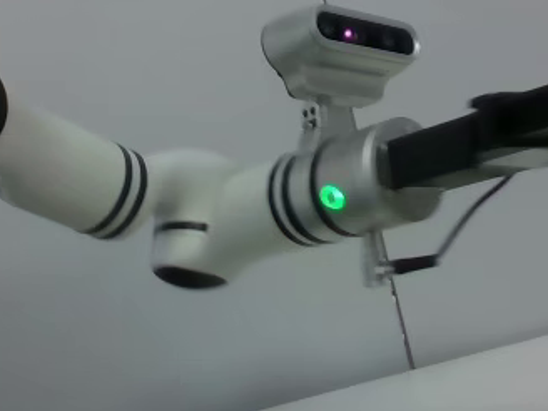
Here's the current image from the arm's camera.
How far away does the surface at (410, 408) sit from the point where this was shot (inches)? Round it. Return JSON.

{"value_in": 31}

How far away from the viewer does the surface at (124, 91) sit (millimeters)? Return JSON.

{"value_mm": 841}

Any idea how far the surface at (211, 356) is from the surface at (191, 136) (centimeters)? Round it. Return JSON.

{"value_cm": 20}

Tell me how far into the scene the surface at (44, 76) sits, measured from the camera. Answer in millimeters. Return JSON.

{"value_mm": 836}

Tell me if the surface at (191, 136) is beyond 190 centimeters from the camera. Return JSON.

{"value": false}

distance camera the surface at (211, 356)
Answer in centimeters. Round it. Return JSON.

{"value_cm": 89}

